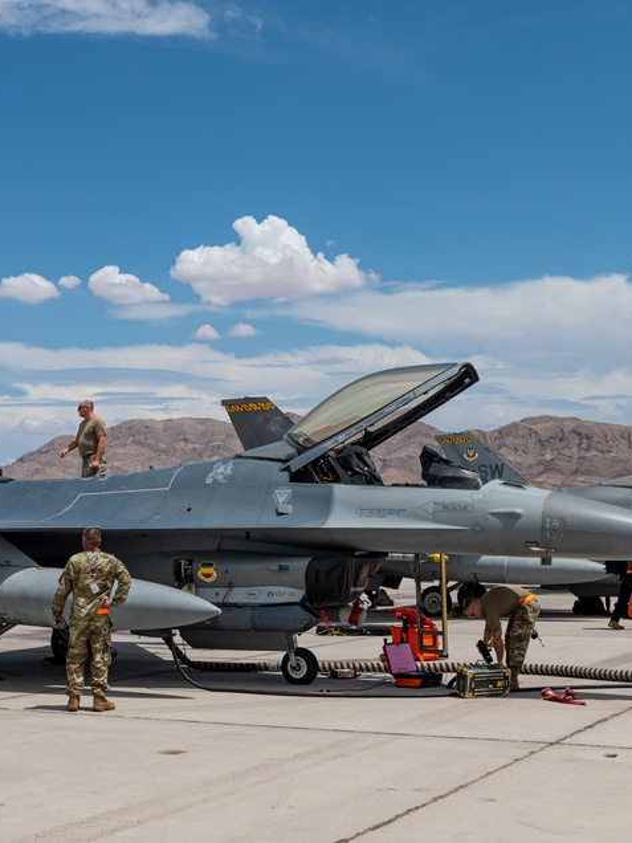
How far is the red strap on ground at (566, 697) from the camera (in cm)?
972.3
